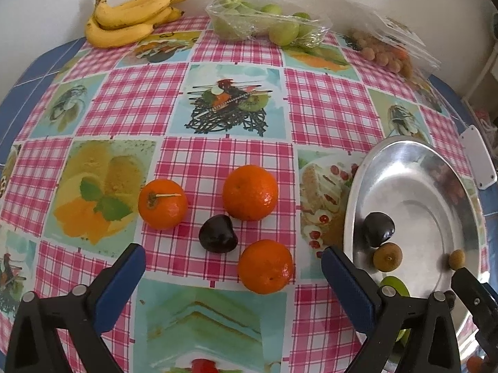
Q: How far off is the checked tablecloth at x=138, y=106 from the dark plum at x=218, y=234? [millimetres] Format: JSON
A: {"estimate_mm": 172}
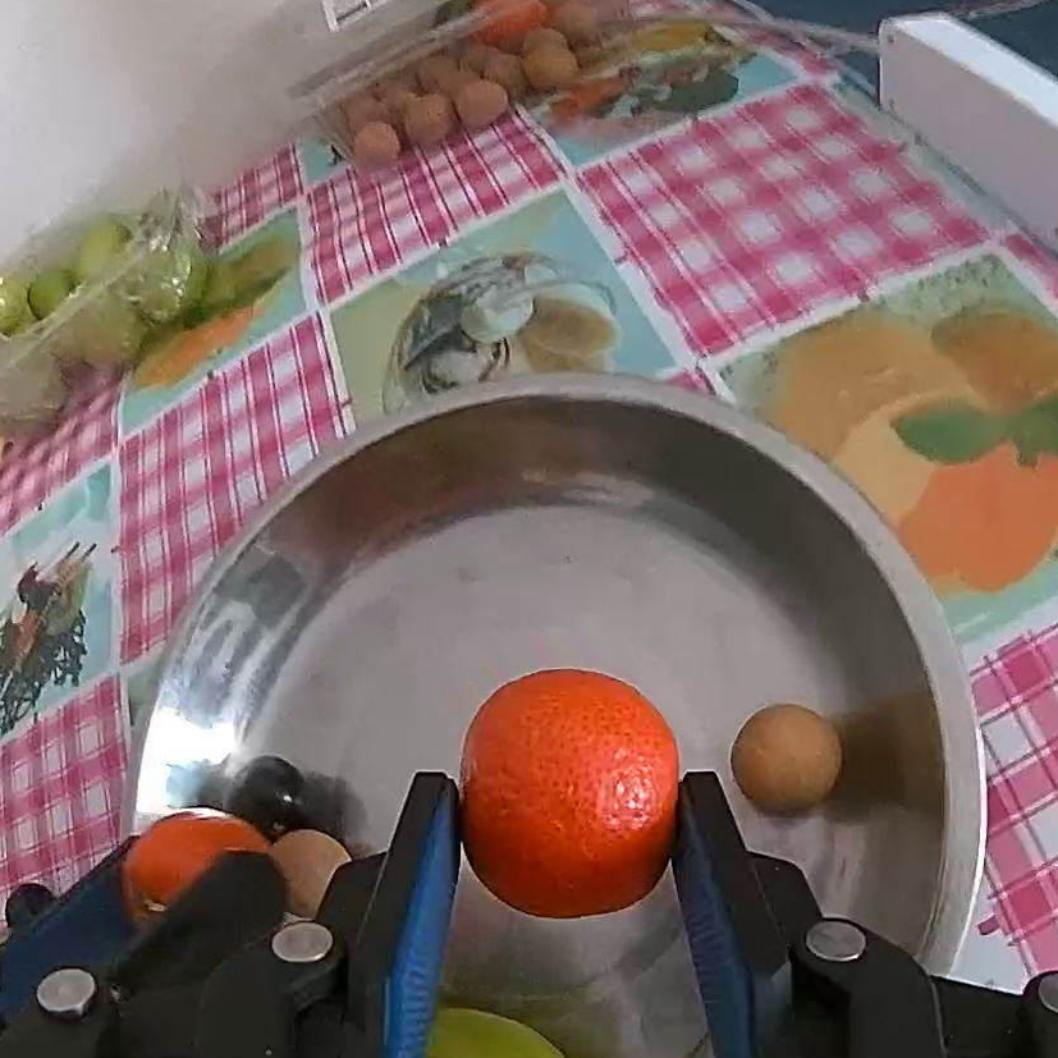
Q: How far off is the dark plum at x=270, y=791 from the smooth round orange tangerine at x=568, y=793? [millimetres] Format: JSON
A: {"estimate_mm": 133}
